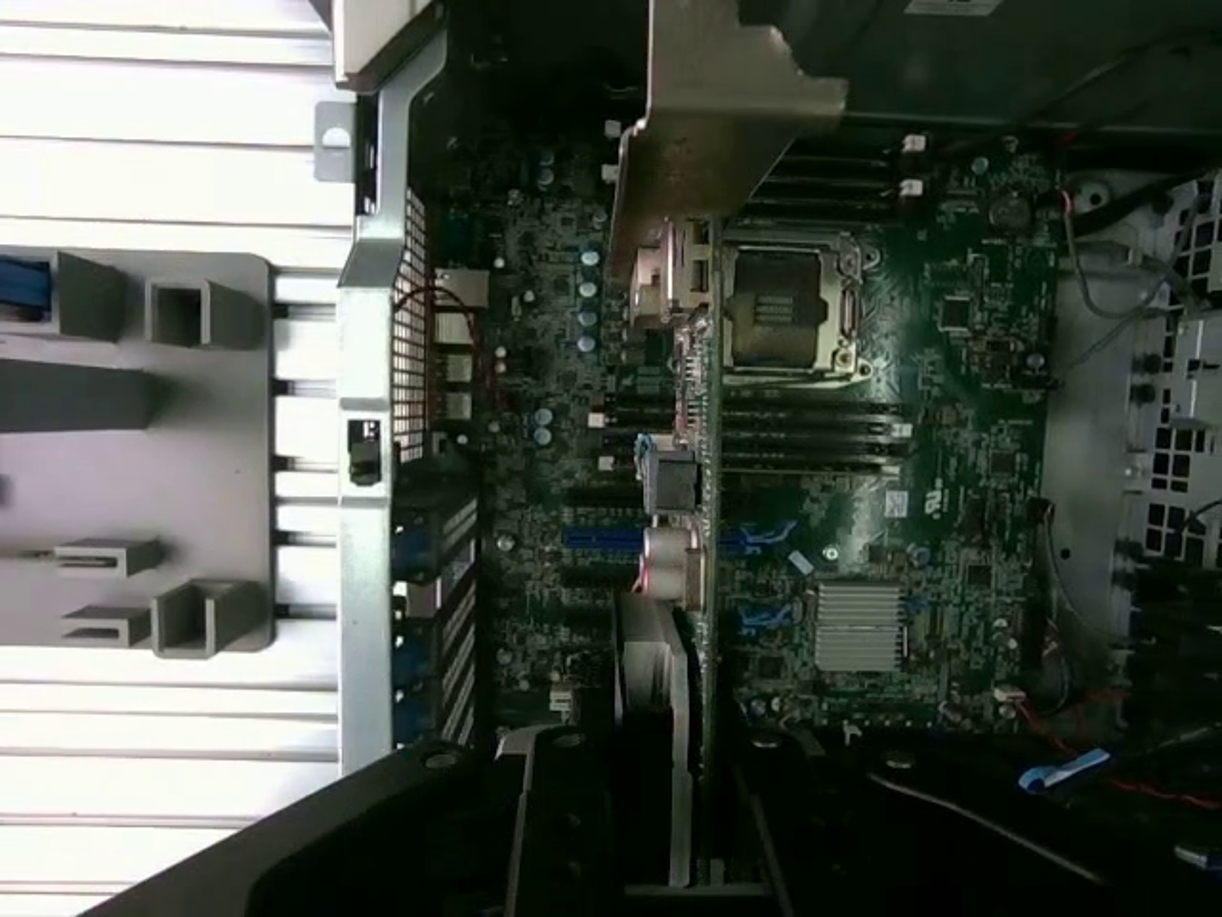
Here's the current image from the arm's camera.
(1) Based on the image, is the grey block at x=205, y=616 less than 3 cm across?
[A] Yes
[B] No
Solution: B
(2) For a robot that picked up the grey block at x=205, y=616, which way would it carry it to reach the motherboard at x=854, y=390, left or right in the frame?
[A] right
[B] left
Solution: A
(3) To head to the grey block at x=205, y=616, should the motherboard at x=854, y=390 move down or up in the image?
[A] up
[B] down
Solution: B
